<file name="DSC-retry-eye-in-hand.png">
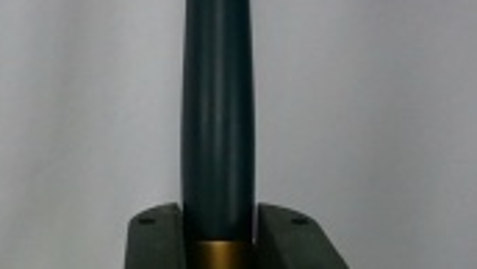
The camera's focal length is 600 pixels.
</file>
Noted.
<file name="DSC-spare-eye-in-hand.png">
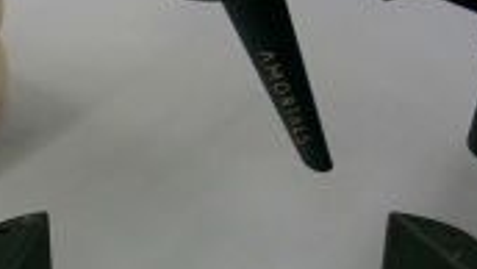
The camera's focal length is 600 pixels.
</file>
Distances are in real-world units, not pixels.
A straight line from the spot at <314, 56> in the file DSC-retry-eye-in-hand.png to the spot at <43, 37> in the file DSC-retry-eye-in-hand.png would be 72 millimetres long.
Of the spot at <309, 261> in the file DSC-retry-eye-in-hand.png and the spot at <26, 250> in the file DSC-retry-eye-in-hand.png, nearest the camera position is the spot at <309, 261> in the file DSC-retry-eye-in-hand.png.
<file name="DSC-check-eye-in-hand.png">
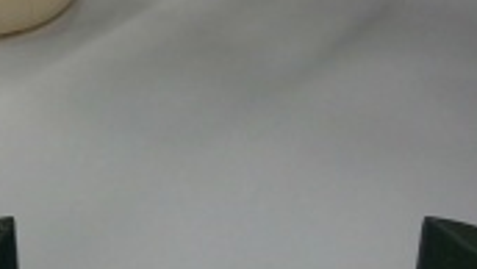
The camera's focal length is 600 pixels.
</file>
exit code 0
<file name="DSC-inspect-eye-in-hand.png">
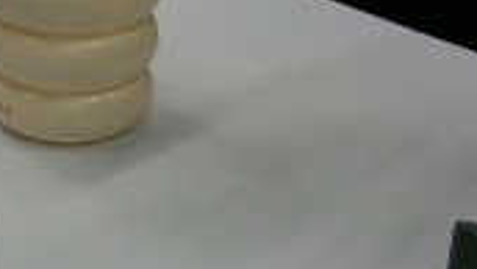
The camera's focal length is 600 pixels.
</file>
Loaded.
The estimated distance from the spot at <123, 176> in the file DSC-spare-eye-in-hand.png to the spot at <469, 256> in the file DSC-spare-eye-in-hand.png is 205 millimetres.
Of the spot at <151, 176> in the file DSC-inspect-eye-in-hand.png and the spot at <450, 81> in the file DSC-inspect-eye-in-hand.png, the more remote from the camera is the spot at <450, 81> in the file DSC-inspect-eye-in-hand.png.
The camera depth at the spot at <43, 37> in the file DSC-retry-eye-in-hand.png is 150 millimetres.
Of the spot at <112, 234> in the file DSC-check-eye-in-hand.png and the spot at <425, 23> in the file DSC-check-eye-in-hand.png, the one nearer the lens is the spot at <112, 234> in the file DSC-check-eye-in-hand.png.
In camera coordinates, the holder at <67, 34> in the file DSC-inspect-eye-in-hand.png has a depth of 304 millimetres.
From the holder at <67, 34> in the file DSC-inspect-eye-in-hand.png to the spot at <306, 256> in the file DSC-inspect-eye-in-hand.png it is 162 millimetres.
